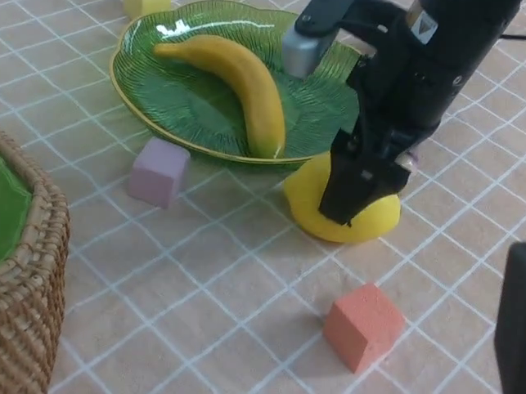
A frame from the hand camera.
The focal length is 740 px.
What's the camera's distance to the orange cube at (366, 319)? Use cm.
Roughly 48 centimeters.
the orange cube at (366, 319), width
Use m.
Maybe 0.05 meters.
